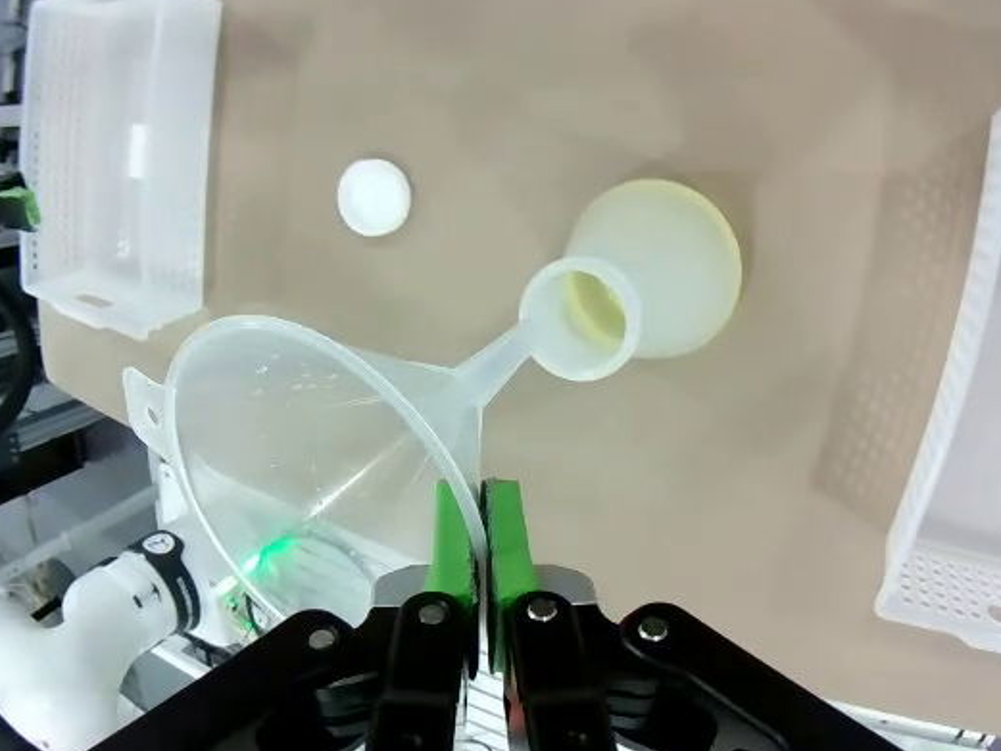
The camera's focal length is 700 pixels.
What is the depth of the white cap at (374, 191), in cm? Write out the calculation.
Real span ~ 5.2 cm
Opposite edges: (374, 160), (374, 235)
Apparent span = 235 - 160 = 75 px
Distance = focal length * real span / apparent span = 700 * 5.2 / 75 = 48.5 cm
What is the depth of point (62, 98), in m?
0.574
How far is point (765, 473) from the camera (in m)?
0.401
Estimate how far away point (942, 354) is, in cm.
33.8
